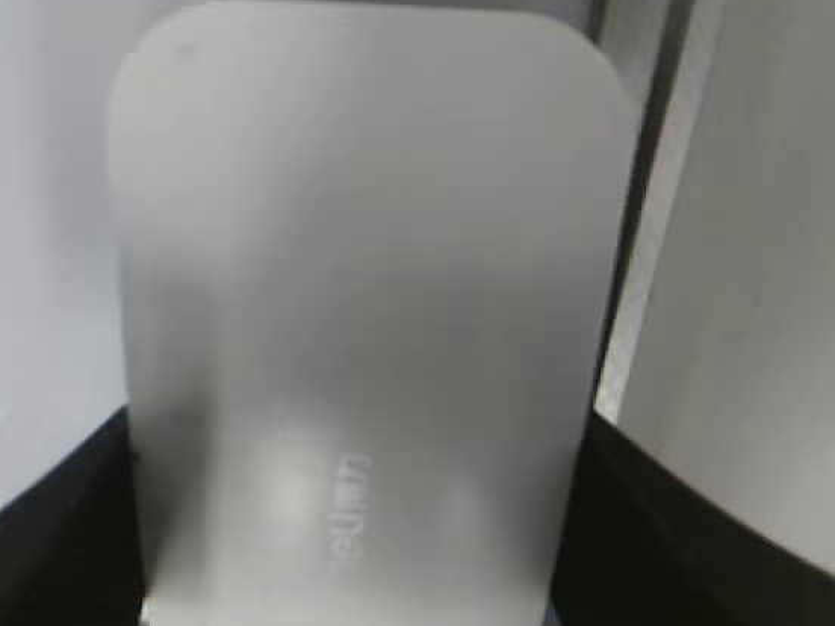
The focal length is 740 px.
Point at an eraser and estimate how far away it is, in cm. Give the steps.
Pixel: (366, 259)
Edges: (126, 340), (596, 340)
Size in pixels = 596 - 126 = 470 px
True size ≈ 6.0 cm
Distance = focal length × true size / size in pixels = 740 × 6.0 / 470 = 9.4 cm
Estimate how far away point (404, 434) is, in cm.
9.5
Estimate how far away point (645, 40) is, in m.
0.11
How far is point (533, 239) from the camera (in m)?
0.09
